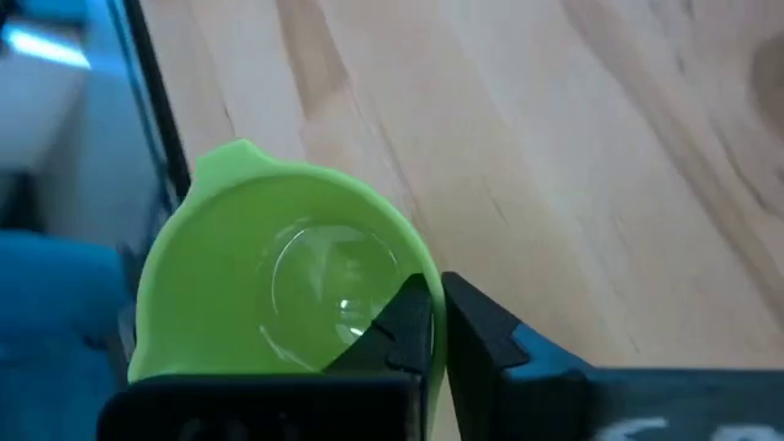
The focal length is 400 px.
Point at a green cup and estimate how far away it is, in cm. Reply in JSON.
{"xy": [287, 252], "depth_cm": 12.8}
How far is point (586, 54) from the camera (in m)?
0.125
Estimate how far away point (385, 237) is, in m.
0.114
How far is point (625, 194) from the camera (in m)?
0.120
